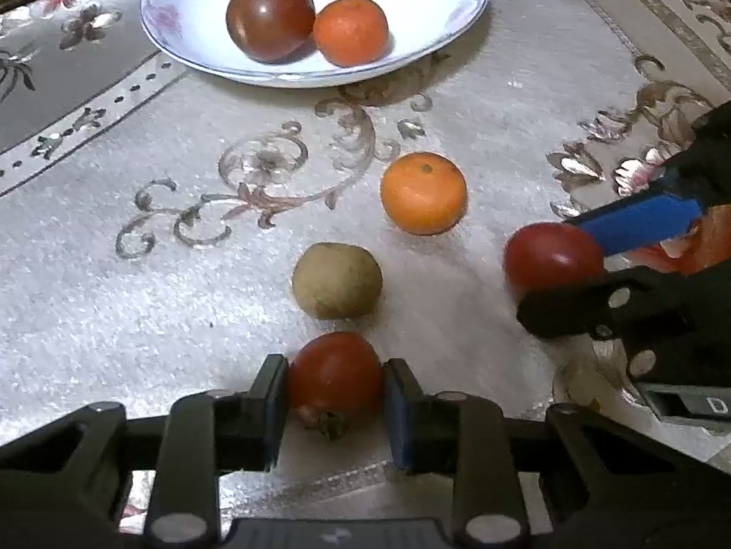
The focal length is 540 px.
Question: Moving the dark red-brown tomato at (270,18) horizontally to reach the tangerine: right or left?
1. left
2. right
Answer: 2. right

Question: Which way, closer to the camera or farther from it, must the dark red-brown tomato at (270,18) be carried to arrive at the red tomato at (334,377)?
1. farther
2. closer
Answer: 2. closer

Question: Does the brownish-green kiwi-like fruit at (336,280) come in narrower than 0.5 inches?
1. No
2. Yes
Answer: 1. No

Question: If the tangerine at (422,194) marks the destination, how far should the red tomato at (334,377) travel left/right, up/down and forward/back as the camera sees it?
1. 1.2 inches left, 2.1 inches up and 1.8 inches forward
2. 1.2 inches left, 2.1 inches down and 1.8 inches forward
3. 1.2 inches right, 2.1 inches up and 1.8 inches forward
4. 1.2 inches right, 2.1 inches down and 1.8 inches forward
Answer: 3. 1.2 inches right, 2.1 inches up and 1.8 inches forward

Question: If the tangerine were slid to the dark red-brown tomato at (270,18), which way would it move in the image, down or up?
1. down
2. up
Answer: 2. up

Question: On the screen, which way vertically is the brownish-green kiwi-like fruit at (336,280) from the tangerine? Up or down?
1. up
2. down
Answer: 2. down

